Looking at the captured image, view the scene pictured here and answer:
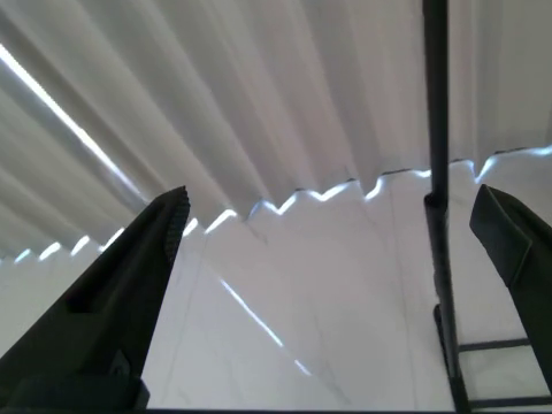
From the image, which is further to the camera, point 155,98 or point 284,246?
point 284,246

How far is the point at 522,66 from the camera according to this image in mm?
1051

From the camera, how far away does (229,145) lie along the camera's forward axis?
4.435 feet

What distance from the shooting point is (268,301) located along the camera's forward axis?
1.34 m

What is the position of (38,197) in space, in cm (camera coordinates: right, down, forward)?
(-96.9, -4.0, 159.4)

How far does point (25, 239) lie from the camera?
1.89m

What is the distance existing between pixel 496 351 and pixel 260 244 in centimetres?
88.6

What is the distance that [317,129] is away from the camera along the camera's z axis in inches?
51.30

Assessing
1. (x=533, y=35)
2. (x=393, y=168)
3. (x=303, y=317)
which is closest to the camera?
(x=533, y=35)

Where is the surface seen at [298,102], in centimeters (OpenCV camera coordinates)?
(7.6, -33.8, 121.6)

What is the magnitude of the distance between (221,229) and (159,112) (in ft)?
1.96

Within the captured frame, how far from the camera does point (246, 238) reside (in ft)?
5.11

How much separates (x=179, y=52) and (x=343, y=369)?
1029mm

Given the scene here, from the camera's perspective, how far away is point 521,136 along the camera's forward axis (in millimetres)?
1247

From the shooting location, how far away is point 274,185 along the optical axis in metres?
1.52

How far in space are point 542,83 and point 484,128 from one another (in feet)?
0.68

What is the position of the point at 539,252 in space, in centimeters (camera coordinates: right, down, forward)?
(11.9, 2.0, 15.9)

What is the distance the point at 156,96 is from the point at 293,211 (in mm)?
680

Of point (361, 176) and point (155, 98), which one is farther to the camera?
point (361, 176)

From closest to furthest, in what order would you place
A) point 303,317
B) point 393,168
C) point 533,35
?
point 533,35
point 303,317
point 393,168

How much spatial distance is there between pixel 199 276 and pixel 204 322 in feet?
0.67

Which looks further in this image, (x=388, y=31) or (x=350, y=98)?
(x=350, y=98)

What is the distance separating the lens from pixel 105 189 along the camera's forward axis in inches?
58.99
